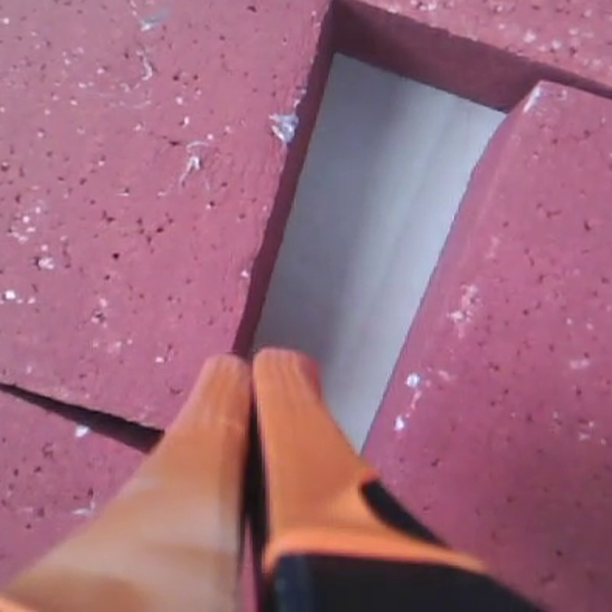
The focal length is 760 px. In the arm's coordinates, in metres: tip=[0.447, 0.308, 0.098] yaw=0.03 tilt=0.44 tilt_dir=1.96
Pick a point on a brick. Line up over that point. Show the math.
Brick: at (33, 171)
Where the gripper would land: (309, 336)
Gap right in the picture ≈ -0.070 m
Gap up in the picture ≈ 0.045 m
Picture right, in the arm's axes = (cos(yaw), sin(yaw)) = (cos(0.03), sin(0.03)) = (1.000, 0.030)
Picture up, in the arm's axes = (-sin(yaw), cos(yaw)) = (-0.030, 1.000)
Move = gap right × picture right + gap up × picture up = -0.070 × (1.000, 0.030) + 0.045 × (-0.030, 1.000) = (-0.071, 0.043) m
New position = tip + move = (0.447, 0.308) + (-0.071, 0.043) = (0.376, 0.351) m
Distance to move = √((-0.071)² + 0.043²) = 0.083 m
Lined up before the move (within 0.02 m)? 0.083 ≥ 0.02, so no
